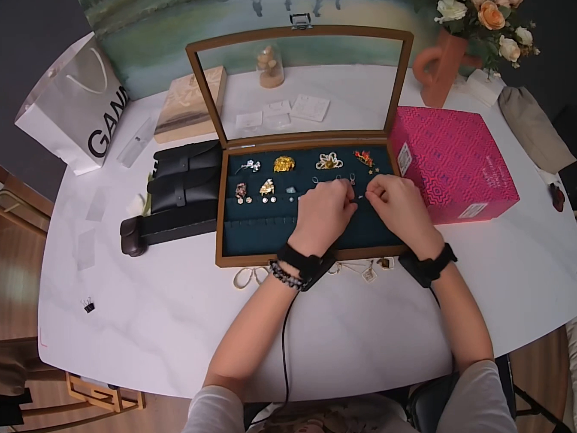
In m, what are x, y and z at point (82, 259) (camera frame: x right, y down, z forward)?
(-0.522, 0.095, 0.509)

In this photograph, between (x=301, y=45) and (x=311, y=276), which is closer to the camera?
(x=311, y=276)

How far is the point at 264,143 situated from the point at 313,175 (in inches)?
5.04

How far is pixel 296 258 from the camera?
0.342 m

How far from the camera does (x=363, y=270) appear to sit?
0.444 meters

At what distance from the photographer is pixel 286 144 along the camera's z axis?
53.1cm

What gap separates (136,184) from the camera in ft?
1.898

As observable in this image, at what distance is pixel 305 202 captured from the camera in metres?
0.385

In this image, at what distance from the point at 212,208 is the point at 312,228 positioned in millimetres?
227

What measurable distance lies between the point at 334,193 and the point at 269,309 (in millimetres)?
183

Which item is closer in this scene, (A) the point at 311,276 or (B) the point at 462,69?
(A) the point at 311,276

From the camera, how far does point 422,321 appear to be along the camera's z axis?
39.0cm

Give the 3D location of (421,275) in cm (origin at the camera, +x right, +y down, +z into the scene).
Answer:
(20.9, 9.0, 36.9)

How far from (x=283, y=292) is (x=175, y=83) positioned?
0.703 metres

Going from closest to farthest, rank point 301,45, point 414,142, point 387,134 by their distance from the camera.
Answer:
point 414,142 → point 387,134 → point 301,45

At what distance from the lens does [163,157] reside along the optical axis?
21.38 inches

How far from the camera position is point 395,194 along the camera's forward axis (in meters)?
0.364

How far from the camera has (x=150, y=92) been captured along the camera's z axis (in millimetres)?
728

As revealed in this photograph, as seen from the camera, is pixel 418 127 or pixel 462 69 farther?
pixel 462 69

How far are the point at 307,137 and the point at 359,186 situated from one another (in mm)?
148

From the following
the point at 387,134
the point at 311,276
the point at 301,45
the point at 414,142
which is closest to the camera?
the point at 311,276

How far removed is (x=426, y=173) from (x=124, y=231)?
585 millimetres

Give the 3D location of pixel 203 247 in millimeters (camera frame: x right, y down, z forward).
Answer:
(-161, 56, 479)
